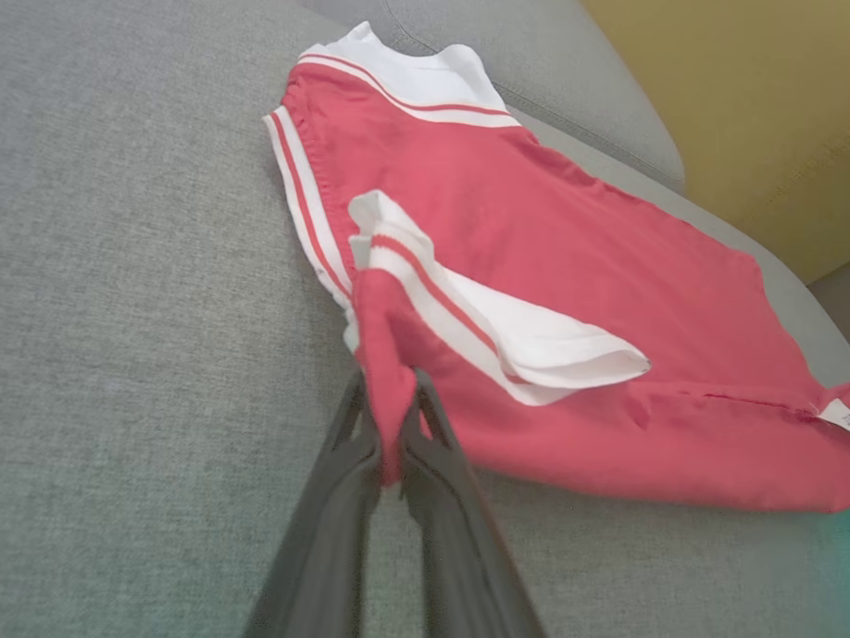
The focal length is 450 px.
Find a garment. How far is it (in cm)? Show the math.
Position in the image: (518, 281)
Edge pixels: (274, 151), (757, 509)
Apparent size = √((757 − 274)² + (509 − 151)²) = 601 px
True size ≈ 28.6 cm
Distance from the camera = focal length × true size / apparent size = 450 × 28.6 / 601 = 21.4 cm
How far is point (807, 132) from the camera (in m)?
0.601
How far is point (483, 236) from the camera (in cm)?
23.3
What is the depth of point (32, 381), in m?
0.121
